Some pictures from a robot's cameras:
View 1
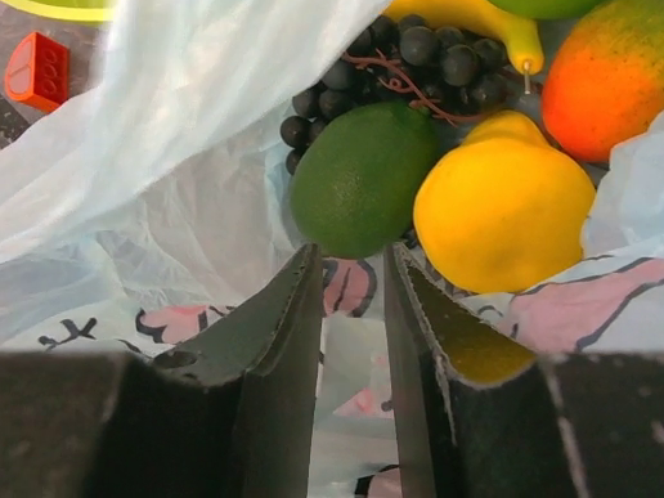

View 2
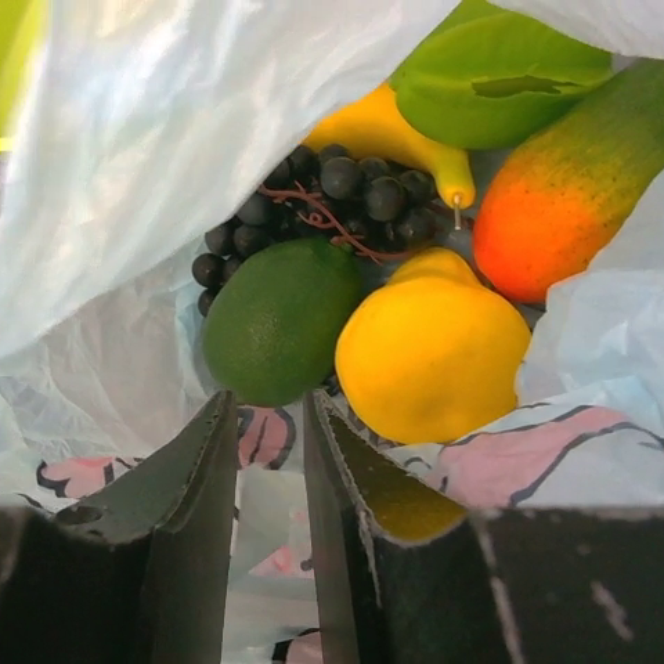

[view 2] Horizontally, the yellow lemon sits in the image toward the right.
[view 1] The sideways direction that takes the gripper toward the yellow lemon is right.
